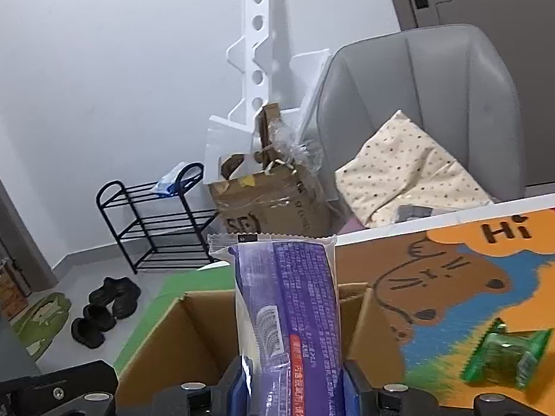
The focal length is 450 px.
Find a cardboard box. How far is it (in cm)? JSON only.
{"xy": [191, 344], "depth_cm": 33.8}
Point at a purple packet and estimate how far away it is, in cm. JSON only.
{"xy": [284, 279], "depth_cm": 13.8}
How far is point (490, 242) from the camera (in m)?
0.442
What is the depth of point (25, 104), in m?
2.125
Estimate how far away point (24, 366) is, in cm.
142.4
